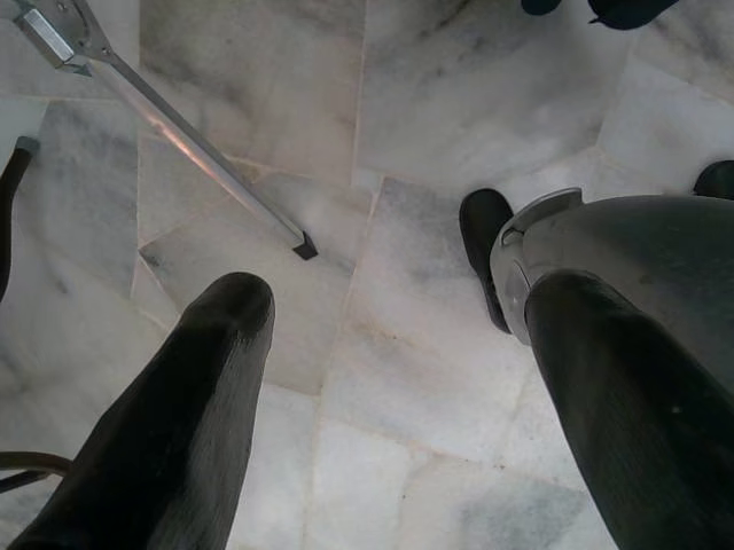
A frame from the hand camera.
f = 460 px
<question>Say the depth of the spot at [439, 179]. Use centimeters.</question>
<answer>That's 57.5 centimeters.</answer>
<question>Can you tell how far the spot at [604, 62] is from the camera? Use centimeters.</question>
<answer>Around 52.8 centimeters.</answer>
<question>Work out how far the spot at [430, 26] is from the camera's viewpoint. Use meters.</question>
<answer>I'd say 0.538 meters.</answer>
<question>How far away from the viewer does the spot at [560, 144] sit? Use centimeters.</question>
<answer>The spot at [560, 144] sits about 55.1 centimeters away.</answer>
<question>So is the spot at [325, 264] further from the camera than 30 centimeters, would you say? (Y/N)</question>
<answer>Y</answer>
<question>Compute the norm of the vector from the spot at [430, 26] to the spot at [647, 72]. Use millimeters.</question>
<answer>I'd say 254 millimeters.</answer>
